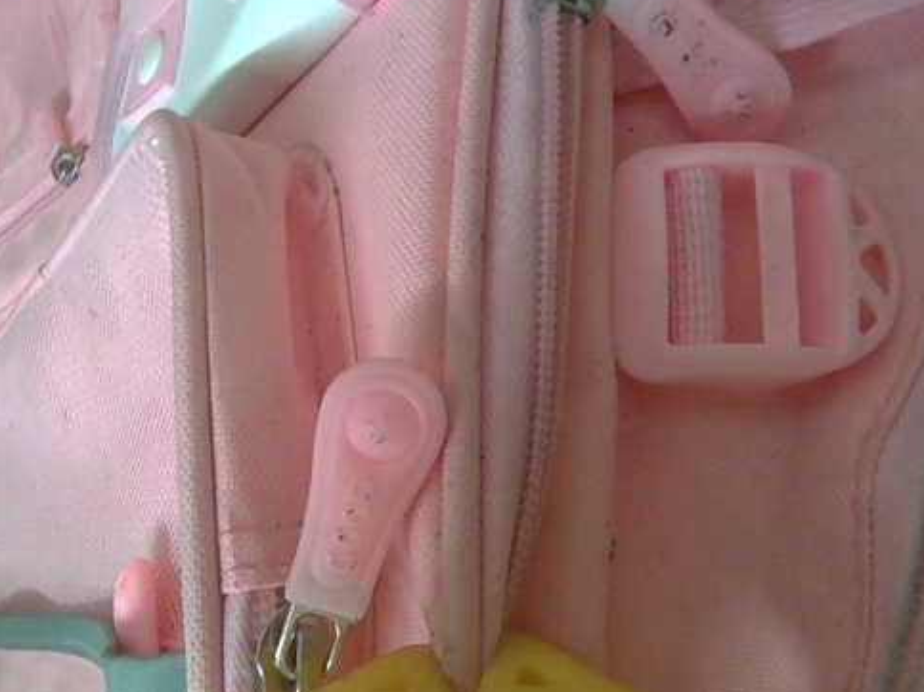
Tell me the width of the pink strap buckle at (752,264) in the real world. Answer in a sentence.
The breadth of the pink strap buckle at (752,264) is about 36 mm.
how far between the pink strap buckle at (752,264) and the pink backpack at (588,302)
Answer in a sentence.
The straight-line distance between the pink strap buckle at (752,264) and the pink backpack at (588,302) is 21 mm.
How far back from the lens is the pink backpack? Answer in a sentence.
Looking through the camera, the pink backpack is about 95 mm away.
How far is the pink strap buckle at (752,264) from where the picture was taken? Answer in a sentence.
The pink strap buckle at (752,264) lies at roughly 95 mm from the camera.
